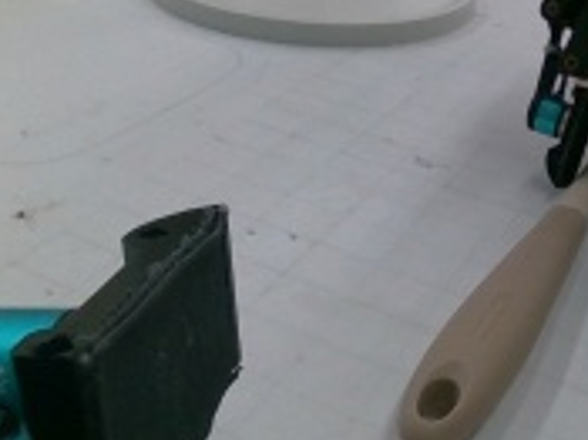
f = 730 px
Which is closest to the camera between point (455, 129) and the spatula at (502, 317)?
The spatula at (502, 317) is closer.
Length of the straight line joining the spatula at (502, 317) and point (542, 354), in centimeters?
2.2 cm
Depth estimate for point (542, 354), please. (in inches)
Its depth is about 8.0 in.
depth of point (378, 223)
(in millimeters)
Close to 259 mm.
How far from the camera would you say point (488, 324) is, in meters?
0.192 m from the camera.
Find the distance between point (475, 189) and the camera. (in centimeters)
Its depth is about 27.8 cm.
